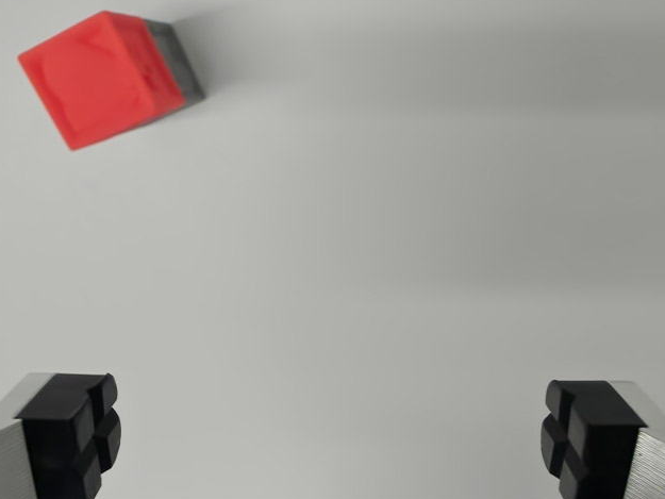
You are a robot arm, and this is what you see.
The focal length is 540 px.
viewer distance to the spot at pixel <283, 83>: 38.2 cm
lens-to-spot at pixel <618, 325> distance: 43.2 cm
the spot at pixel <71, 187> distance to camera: 41.3 cm
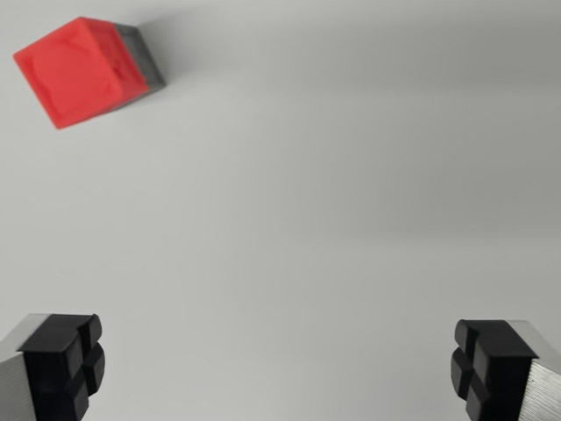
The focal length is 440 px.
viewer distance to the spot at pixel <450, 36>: 37.6 cm
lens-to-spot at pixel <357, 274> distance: 45.0 cm
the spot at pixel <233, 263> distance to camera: 44.7 cm
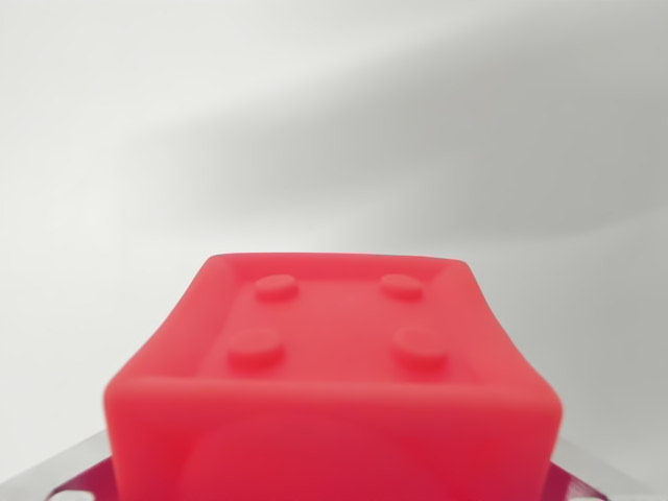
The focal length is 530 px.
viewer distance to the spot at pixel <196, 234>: 21.9 cm
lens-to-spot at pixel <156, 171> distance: 21.1 cm
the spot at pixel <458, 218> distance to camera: 21.7 cm
